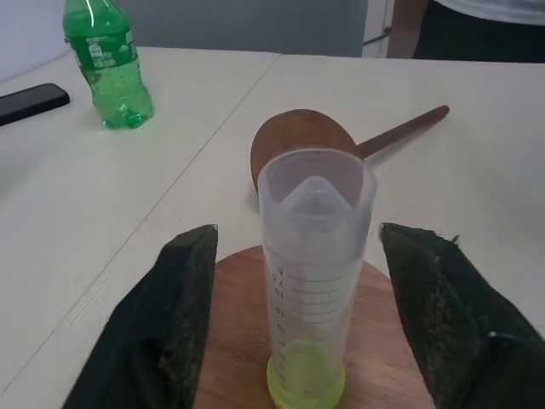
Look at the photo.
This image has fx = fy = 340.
Q: How much farther away does the point at (48, 297) sit than the tube at (315, 273)?
A: 12 centimeters
Q: need distance the tube at (315, 273) to the point at (243, 90)
A: 38 centimeters
Q: Judge whether the point at (119, 118) lies more than 70 centimeters away from the camera.
A: no
Q: How far is the point at (243, 90) from me, looking through this camera?
A: 43 centimeters
